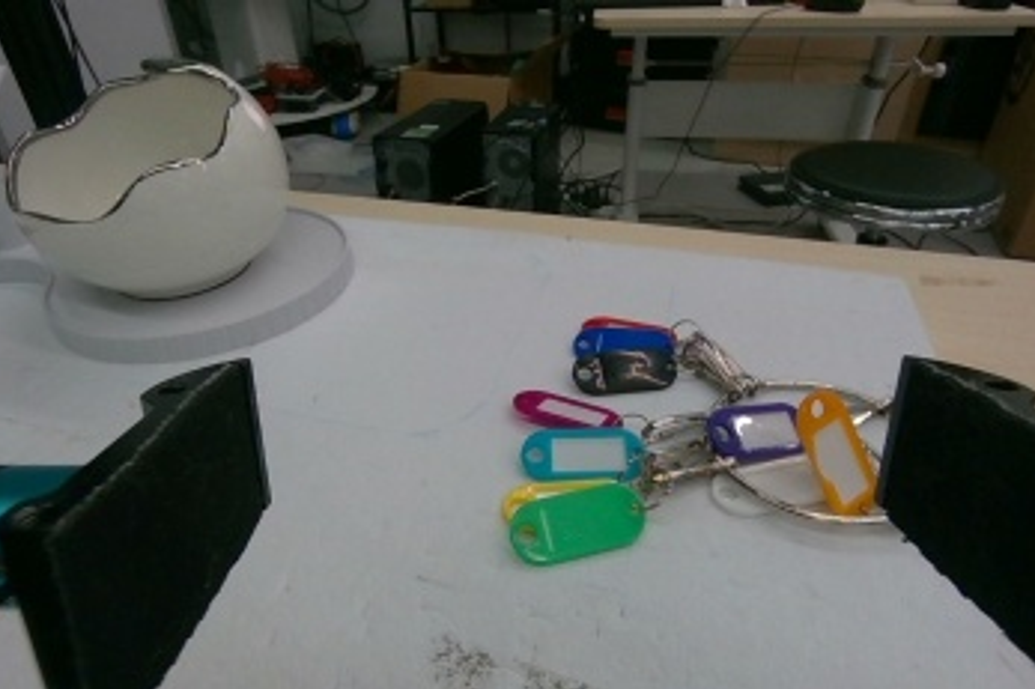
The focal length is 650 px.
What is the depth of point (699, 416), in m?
0.266
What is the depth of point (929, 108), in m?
2.130
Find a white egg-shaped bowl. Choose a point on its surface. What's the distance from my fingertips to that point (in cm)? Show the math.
Where the fingertips would meet: at (552, 395), depth: about 11.2 cm
White egg-shaped bowl: at (147, 183), depth: about 28.4 cm
Ahead = object depth - fingertip depth = 28.4 - 11.2 = 17.2 cm
Right of the fingertips: about -16.4 cm
Down from the fingertips: about -8.3 cm
Distance = sqrt(ahead^2 + right^2 + down^2) = sqrt(17.2^2 + (-16.4)^2 + (-8.3)^2) = 25.2 cm
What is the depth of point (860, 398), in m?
0.277
